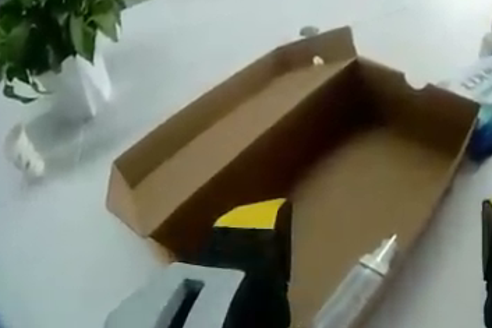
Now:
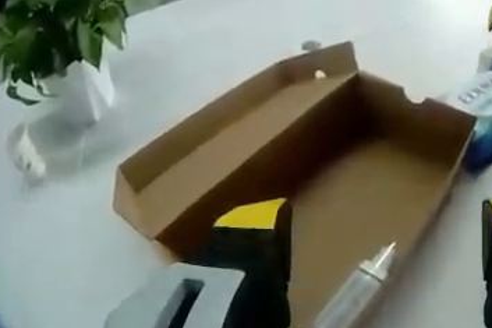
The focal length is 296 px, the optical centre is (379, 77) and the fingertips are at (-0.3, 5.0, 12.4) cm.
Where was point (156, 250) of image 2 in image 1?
[151, 248]
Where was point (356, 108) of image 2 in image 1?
[354, 93]
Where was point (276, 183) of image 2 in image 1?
[274, 173]
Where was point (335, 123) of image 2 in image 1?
[333, 110]
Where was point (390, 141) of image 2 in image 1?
[390, 128]
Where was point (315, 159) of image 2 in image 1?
[313, 148]
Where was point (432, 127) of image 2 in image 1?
[434, 113]
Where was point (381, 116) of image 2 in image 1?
[380, 101]
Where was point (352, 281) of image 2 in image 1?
[352, 277]
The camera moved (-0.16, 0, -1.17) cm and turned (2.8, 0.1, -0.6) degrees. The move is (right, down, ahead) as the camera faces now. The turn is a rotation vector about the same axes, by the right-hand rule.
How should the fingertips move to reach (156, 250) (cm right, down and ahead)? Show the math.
In image 1: (151, 248)
Lens distortion: too large to triangulate
Estimated depth ≈ 14.4 cm
Right of the camera ≈ -16.6 cm
Down from the camera ≈ 12.9 cm
From the fingertips = (right, down, depth) - fingertips = (-16.6, 12.9, 14.4) - (-0.3, 5.0, 12.4) = (-16.3, 7.9, 2.0) cm
Between the fingers? no
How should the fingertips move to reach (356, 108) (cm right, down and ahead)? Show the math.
In image 1: (354, 93)
Lens distortion: small
With the camera's turn undone = (354, 93) rotated by (-2.8, -0.1, 0.6) degrees = (353, 107)
Parallax in x = 353 - 356 = -3 px, too small to triangulate
Estimated depth ≈ 36.5 cm
Right of the camera = (x - centre x) · depth / focal length = (356 - 379) · 36.5 / 296 = -2.8 cm
Down from the camera = (y - centre y) · depth / focal length = (108 - 77) · 36.5 / 296 = 3.8 cm
From the fingertips = (right, down, depth) - fingertips = (-2.8, 3.8, 36.5) - (-0.3, 5.0, 12.4) = (-2.5, -1.2, 24.1) cm
Between the fingers? no
